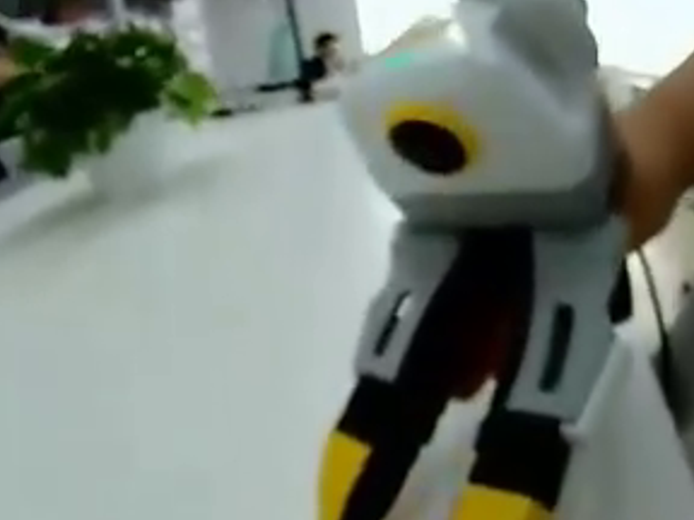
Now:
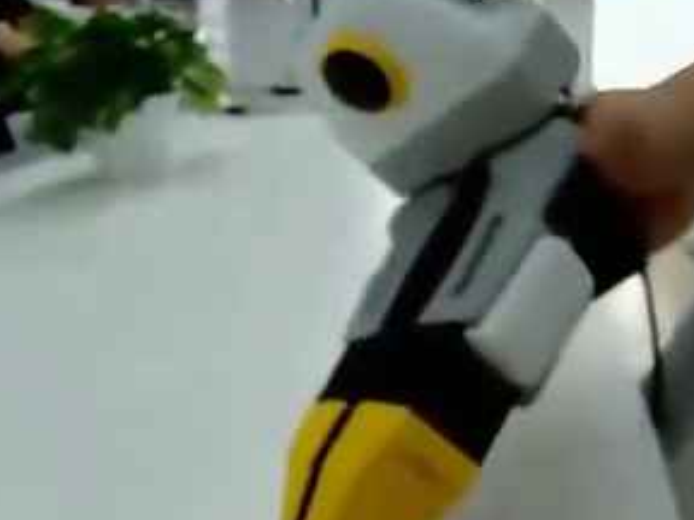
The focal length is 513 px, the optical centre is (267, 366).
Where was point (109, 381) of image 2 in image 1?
[136, 415]
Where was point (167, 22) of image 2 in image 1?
[147, 38]
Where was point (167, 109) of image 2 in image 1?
[156, 124]
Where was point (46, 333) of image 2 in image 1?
[66, 370]
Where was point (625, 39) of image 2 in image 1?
[600, 0]
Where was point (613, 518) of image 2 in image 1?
[637, 505]
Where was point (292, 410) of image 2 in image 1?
[320, 428]
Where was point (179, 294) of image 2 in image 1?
[193, 317]
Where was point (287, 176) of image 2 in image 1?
[284, 180]
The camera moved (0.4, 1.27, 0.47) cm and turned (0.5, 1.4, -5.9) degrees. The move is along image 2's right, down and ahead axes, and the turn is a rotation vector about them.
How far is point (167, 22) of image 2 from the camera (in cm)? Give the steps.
In image 1: (147, 38)
Lens distortion: too large to triangulate
Estimated depth ≈ 62.1 cm
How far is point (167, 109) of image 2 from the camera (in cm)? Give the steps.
In image 1: (156, 124)
Lens distortion: too large to triangulate
Estimated depth ≈ 68.9 cm
